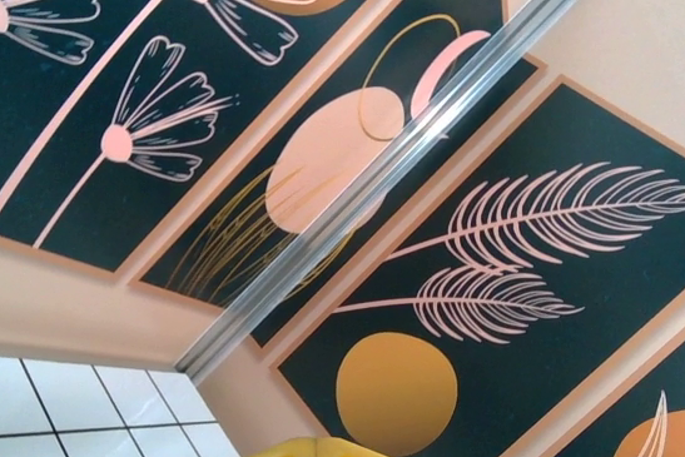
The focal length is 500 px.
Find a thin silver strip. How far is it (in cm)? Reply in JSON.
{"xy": [504, 49], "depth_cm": 74.3}
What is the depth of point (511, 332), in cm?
67.5
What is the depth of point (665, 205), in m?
0.633
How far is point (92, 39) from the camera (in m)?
0.385
